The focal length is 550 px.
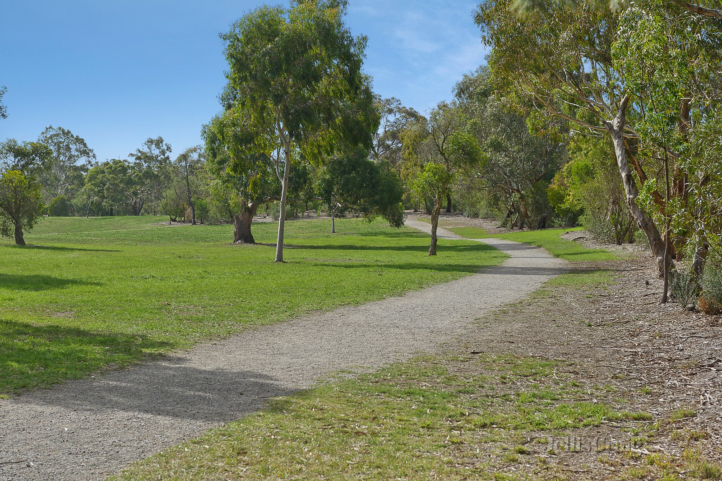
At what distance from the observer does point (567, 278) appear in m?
17.4

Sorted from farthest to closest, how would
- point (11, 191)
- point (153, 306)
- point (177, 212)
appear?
point (177, 212) → point (11, 191) → point (153, 306)

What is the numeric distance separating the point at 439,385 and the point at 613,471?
8.52ft

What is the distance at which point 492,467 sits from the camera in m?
4.48

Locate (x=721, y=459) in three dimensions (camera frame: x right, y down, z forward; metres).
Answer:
(2.96, 1.80, 4.52)

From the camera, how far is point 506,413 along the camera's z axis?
225 inches

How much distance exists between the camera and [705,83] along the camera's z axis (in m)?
9.27

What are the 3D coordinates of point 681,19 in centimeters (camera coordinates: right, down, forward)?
(510, -351, 877)

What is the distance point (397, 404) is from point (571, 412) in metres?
1.82

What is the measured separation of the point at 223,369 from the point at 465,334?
14.5 ft

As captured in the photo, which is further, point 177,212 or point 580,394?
point 177,212

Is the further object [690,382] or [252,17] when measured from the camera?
[252,17]

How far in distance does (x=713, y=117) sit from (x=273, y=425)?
7716 mm

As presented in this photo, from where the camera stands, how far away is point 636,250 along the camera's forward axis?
2433 centimetres

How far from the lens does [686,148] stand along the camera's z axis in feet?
27.3

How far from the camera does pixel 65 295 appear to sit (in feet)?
45.3

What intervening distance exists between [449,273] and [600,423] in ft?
46.7

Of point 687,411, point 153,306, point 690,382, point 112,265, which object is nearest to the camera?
point 687,411

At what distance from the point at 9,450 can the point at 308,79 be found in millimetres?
19147

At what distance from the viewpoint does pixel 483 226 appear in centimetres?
5925

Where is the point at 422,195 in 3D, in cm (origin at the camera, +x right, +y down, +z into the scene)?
(303, -223, 2725)

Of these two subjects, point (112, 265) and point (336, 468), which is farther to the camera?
point (112, 265)

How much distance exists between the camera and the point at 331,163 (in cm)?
3700
